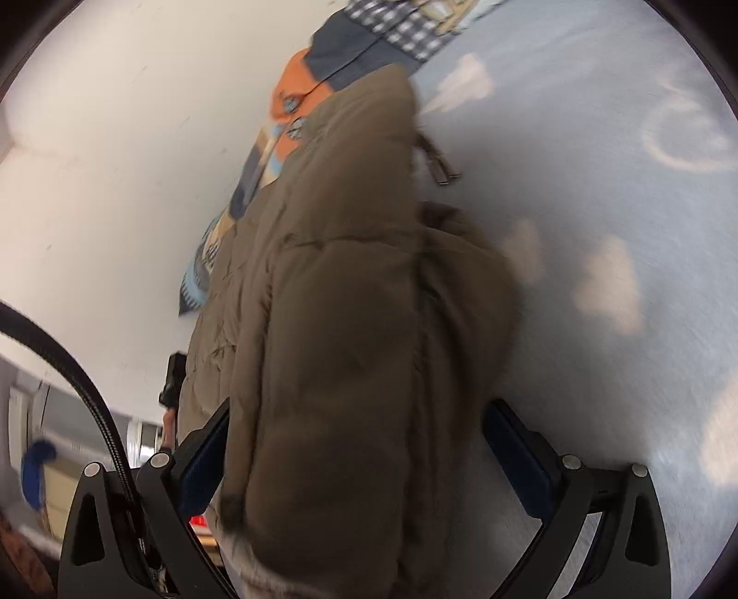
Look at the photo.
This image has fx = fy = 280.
Prompt: Find the distance between pixel (511, 363) and the camera.
Options: 9.5 cm | 18.7 cm
Response: 9.5 cm

Prompt: Depth of pixel (477, 322) from the viewer?
Options: 4.6 cm | 8.2 cm | 2.6 cm
Response: 8.2 cm

Prompt: i need the depth for pixel (467, 146)
Options: 130.4 cm | 31.5 cm | 64.1 cm | 15.5 cm
Response: 15.5 cm

Prompt: Need the closer of pixel (311, 248) and pixel (525, 168) to the camera.
Options: pixel (311, 248) | pixel (525, 168)
Response: pixel (311, 248)

Prompt: Say the depth of pixel (255, 188).
Options: 77.3 cm | 51.0 cm | 117.2 cm
Response: 51.0 cm

